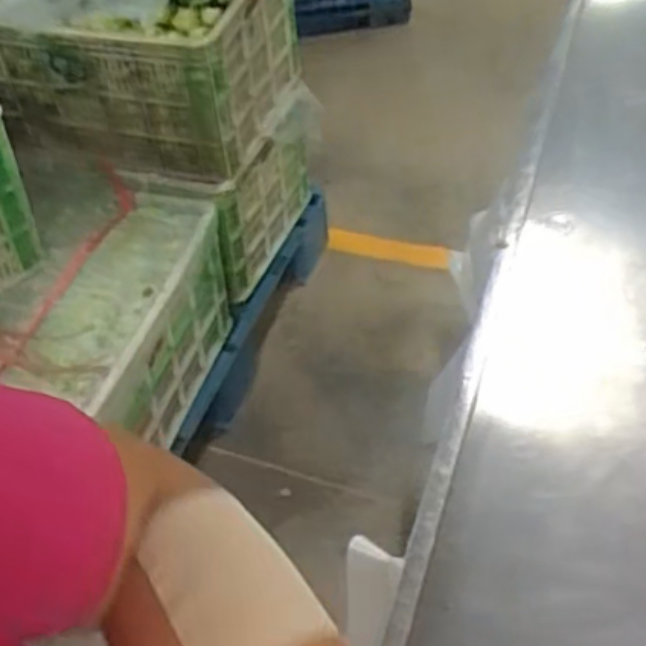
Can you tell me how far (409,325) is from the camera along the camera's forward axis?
197.0 centimetres

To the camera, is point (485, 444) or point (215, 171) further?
point (215, 171)

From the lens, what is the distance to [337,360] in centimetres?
197.9

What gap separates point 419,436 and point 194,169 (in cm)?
69.1

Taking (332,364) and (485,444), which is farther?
(332,364)

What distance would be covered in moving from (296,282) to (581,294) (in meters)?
1.214

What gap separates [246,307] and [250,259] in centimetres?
10.4

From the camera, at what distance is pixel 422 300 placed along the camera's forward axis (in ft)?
6.664

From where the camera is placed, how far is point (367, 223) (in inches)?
96.13

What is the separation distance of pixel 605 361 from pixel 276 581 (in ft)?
1.873

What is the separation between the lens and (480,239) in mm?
1835

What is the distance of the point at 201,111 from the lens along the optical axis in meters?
1.520

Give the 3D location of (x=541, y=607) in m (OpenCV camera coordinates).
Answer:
(0.163, 0.211, 0.654)

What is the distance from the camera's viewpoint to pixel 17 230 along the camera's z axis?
1406mm

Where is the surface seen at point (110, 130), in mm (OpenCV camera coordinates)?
(-405, -367, 1609)

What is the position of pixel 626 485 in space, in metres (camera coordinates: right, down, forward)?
(0.250, 0.133, 0.723)

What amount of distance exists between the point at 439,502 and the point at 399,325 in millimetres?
1311

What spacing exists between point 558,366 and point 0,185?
932 millimetres

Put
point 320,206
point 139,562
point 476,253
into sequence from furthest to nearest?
point 320,206, point 476,253, point 139,562

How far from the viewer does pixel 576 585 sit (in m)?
0.666

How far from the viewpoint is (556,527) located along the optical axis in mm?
699

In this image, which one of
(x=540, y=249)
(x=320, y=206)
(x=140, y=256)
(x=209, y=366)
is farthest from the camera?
(x=320, y=206)

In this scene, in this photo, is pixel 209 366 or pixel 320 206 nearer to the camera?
pixel 209 366
